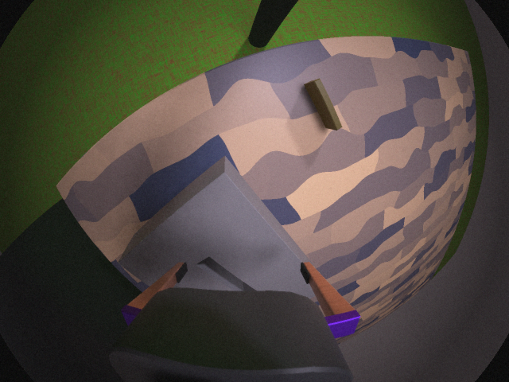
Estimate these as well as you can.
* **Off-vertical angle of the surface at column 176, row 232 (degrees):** 90
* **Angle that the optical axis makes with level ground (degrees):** 64
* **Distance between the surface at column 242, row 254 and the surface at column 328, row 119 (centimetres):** 16
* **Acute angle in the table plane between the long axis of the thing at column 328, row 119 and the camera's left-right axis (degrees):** 58
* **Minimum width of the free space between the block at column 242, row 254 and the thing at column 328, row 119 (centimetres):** 11
